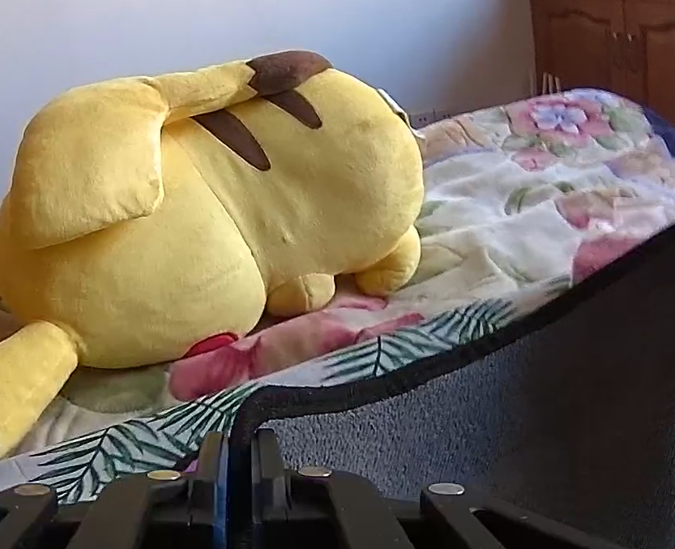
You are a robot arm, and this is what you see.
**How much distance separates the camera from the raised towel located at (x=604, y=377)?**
8.6 inches.

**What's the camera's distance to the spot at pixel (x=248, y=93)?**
18.0 inches.

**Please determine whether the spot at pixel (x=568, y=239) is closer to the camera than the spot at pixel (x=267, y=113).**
No.

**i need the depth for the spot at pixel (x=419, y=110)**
62.5 inches.

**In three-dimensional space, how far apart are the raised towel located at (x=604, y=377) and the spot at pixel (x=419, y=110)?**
57.3 inches.

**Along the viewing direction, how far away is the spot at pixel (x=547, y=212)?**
24.2 inches.

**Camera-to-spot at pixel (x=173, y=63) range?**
50.4 inches.

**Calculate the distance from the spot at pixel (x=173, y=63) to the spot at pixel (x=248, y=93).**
36.9 inches.

